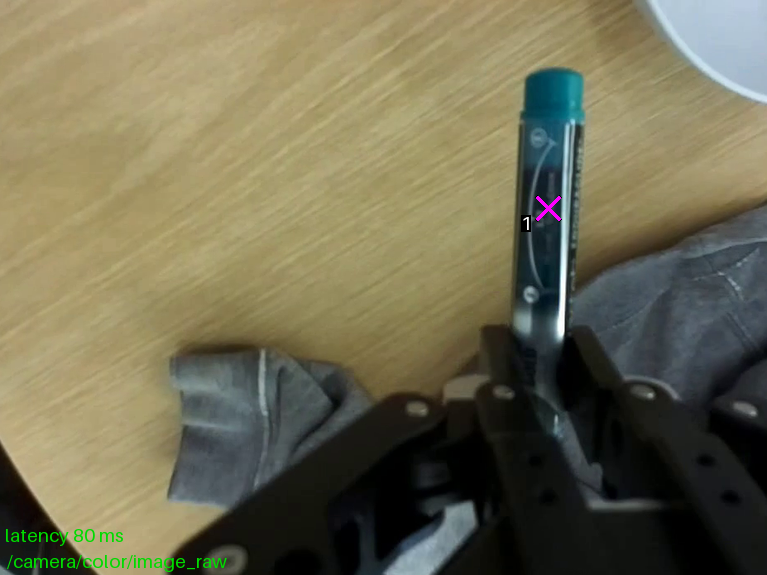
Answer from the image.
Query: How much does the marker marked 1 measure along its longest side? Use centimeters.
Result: approx. 8cm
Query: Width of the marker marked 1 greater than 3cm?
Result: nope
